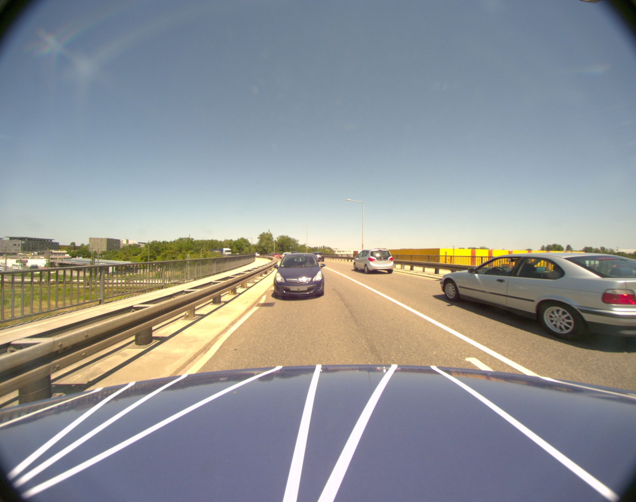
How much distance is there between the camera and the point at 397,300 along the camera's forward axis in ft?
23.7

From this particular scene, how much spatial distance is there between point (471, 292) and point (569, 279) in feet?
5.84

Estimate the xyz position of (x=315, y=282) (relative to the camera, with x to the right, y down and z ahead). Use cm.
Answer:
(-11, 94, 719)

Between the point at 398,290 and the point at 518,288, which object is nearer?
the point at 518,288

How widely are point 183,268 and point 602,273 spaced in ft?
37.4

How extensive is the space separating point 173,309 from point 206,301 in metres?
0.63

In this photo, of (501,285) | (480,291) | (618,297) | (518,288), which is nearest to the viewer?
(618,297)

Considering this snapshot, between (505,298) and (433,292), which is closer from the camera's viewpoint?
(505,298)

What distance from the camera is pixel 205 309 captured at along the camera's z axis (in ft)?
15.5

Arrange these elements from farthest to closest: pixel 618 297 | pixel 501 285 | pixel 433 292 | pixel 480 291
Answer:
pixel 433 292 > pixel 480 291 > pixel 501 285 > pixel 618 297

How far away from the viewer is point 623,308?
284 centimetres

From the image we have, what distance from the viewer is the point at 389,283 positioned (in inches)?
420

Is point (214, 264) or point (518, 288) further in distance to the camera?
point (214, 264)

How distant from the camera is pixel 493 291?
4770mm

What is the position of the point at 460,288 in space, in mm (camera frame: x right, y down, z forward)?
(3741, 935, 5914)

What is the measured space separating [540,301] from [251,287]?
28.8ft

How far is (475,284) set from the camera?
5270 millimetres

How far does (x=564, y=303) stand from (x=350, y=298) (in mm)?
5074

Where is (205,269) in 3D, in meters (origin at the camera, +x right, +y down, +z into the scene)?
(-5.80, 0.80, 11.44)

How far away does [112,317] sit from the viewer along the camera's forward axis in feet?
16.6

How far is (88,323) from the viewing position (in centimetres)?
470

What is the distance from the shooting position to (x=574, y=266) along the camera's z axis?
3560mm

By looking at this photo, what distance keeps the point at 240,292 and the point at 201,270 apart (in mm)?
3842
